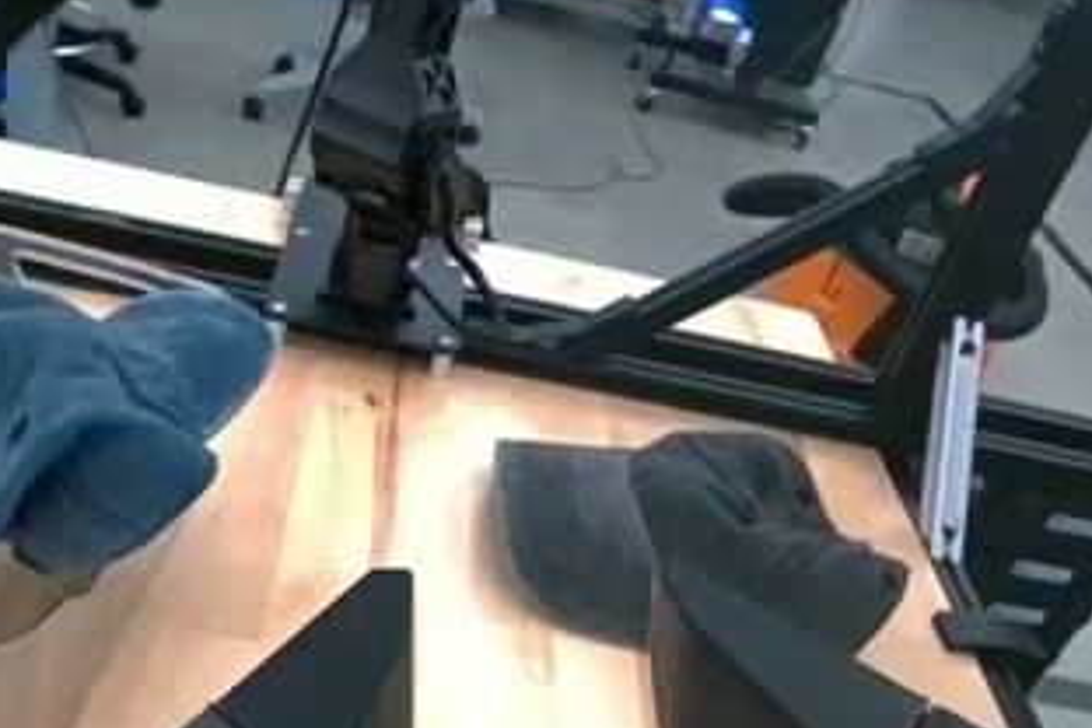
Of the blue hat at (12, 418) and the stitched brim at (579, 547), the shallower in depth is the blue hat.
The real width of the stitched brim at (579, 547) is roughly 2.9 inches.
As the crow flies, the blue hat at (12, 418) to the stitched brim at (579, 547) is 11.3 inches.
